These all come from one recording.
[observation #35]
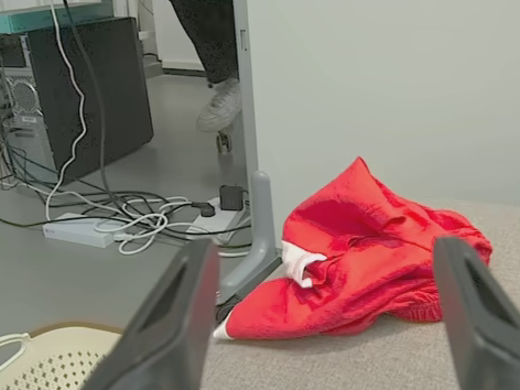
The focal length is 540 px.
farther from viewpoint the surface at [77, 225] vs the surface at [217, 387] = surface at [77, 225]
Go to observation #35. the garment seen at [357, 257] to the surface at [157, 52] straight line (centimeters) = 363.5
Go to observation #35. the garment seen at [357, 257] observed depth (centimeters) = 37.2
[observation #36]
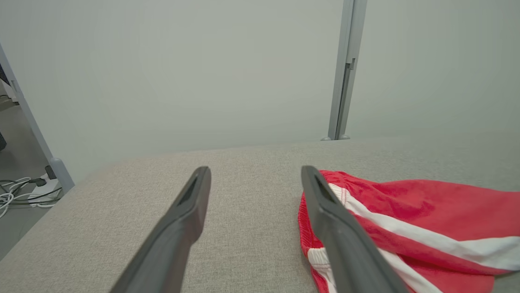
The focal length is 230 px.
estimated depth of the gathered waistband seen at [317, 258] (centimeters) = 20.4
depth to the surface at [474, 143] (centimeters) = 47.4
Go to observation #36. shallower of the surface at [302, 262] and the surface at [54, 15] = surface at [302, 262]
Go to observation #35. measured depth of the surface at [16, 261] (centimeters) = 139.4
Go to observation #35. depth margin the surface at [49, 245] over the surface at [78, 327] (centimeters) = 62.4
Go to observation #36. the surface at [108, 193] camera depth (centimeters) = 37.0
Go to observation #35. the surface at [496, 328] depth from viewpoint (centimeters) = 7.5
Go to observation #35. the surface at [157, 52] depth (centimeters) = 378.6
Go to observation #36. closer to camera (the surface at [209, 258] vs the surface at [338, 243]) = surface at [338, 243]
